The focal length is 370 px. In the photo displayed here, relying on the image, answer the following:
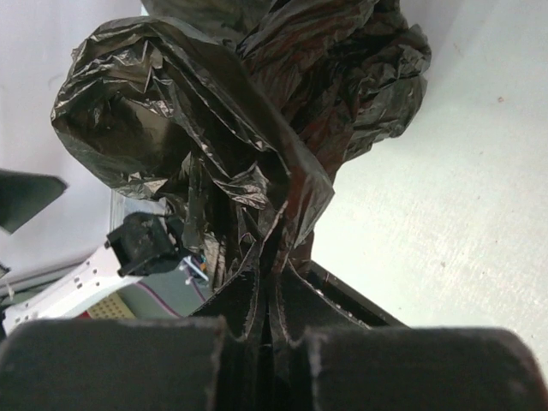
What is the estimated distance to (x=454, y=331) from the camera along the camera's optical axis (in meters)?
0.033

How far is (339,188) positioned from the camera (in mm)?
432

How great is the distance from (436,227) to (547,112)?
0.134 metres

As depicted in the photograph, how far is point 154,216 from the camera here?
21.07 inches

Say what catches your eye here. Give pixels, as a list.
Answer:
- film (231, 128)

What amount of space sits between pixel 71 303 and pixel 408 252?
1.441ft

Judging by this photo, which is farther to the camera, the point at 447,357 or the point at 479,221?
the point at 479,221

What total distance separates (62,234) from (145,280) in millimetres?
199

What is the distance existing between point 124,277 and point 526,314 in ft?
1.508

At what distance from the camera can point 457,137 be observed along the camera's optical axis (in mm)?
338

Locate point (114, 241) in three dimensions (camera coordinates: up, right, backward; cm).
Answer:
(-4.9, -21.9, -50.4)

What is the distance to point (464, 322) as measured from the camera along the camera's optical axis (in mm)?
367

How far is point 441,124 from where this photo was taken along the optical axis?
1.134 feet

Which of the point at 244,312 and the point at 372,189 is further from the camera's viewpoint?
the point at 372,189

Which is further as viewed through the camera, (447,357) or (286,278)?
(286,278)

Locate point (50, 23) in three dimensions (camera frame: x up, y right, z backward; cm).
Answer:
(29.3, -36.0, -58.6)

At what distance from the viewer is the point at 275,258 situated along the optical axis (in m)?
0.120

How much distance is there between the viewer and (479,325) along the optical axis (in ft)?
1.176
